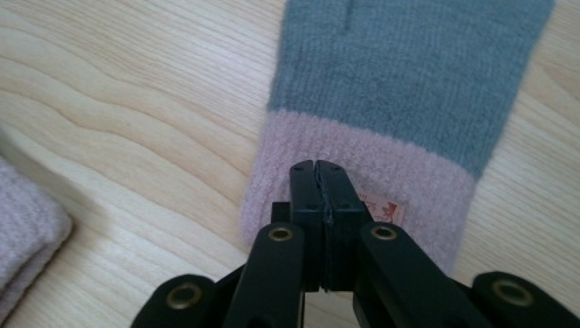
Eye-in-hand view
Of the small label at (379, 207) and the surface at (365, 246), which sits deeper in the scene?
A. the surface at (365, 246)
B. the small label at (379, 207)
B.
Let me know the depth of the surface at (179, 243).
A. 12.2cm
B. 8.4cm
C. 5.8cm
A.
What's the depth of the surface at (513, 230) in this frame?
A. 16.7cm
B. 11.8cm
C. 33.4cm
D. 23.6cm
B.
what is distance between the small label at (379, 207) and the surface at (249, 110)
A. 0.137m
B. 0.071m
B.
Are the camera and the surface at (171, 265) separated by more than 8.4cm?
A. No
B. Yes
B.
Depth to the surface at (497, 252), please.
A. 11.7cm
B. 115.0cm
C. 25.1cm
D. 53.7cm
A.
